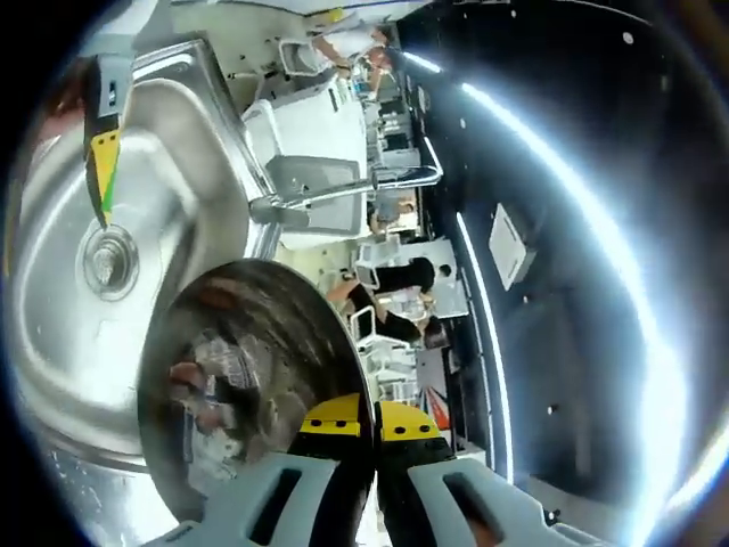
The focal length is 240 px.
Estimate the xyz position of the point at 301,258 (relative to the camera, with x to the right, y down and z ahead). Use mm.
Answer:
(-774, -228, 2385)

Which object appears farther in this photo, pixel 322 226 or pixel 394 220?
pixel 394 220

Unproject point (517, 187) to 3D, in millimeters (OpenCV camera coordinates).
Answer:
(1828, -1207, 2586)

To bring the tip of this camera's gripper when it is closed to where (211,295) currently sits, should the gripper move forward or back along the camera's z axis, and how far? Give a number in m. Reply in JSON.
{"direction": "forward", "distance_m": 0.026}

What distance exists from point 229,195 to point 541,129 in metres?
2.859

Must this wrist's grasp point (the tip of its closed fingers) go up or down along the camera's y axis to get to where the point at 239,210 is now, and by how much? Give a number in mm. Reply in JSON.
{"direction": "up", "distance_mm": 177}

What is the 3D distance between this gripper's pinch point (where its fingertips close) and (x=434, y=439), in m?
0.060

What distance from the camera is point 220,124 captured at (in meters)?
0.265

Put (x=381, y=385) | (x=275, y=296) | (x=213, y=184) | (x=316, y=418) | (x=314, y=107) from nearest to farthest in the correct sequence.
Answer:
(x=316, y=418), (x=275, y=296), (x=213, y=184), (x=314, y=107), (x=381, y=385)

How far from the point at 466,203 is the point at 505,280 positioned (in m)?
1.853

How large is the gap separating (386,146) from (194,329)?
20.151 ft

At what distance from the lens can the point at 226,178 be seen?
328 millimetres

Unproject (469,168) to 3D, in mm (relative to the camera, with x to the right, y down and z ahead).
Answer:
(1657, -2003, 3751)

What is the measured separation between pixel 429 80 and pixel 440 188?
2771 millimetres

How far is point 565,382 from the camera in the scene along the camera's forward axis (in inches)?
77.68

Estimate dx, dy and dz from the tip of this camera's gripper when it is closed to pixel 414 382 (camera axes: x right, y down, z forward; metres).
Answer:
(0.857, 2.329, 5.125)

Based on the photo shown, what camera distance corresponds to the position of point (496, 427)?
12.080ft

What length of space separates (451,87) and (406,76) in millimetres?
1939

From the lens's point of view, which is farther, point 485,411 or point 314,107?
point 485,411

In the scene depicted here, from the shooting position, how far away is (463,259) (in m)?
4.706

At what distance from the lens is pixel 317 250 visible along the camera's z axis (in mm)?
2858

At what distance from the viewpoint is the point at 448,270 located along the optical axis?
3.732m

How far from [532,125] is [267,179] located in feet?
9.444

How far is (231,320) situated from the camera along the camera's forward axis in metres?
0.155

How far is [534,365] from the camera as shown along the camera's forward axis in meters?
2.658

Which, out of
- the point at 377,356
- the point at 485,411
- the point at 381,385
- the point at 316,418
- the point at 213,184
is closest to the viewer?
the point at 316,418

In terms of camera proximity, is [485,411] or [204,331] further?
[485,411]
